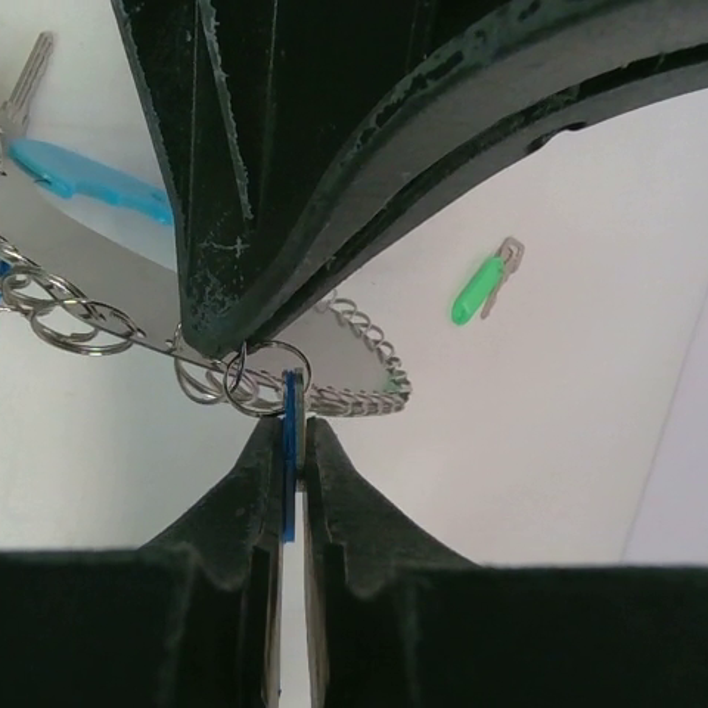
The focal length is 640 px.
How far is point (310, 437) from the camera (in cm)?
12.6
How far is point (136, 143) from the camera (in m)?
0.240
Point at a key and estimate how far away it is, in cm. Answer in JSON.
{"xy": [12, 117], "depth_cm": 21.2}
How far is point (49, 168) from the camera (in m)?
0.221
